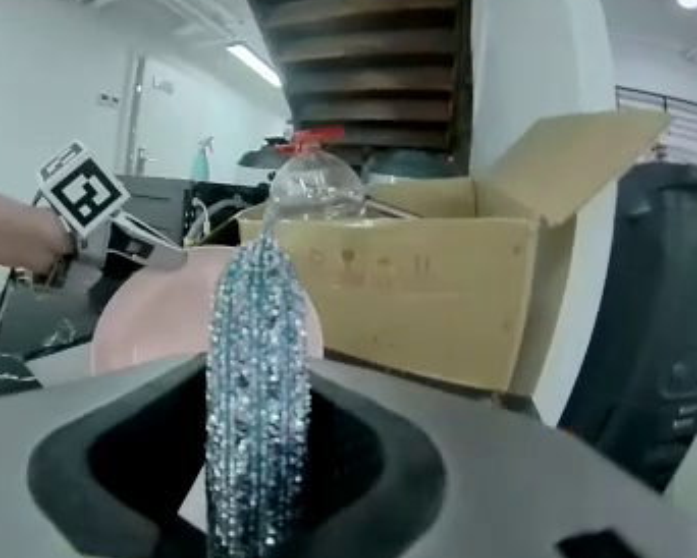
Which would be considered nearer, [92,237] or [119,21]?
[92,237]

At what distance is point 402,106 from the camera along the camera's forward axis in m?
2.075

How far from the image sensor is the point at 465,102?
2018mm

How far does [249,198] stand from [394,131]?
165.2cm

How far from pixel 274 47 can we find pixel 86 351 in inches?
83.95

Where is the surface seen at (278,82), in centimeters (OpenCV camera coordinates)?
(-75.5, -241.6, 324.7)

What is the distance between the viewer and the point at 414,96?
1987 mm

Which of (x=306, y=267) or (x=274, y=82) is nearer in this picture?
(x=306, y=267)

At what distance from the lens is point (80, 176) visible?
7.88 inches

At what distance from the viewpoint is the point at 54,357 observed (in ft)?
1.087

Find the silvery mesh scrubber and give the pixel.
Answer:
(257, 383)

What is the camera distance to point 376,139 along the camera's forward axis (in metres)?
2.353

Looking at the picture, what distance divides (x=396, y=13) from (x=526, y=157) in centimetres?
136.8

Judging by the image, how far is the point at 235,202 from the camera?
38.90 inches

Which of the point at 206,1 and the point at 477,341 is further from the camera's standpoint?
the point at 206,1

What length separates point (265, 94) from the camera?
365.1 centimetres

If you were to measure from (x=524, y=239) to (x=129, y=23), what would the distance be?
10.131 feet

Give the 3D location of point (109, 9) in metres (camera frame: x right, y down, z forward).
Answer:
(-1.785, -2.133, 1.334)
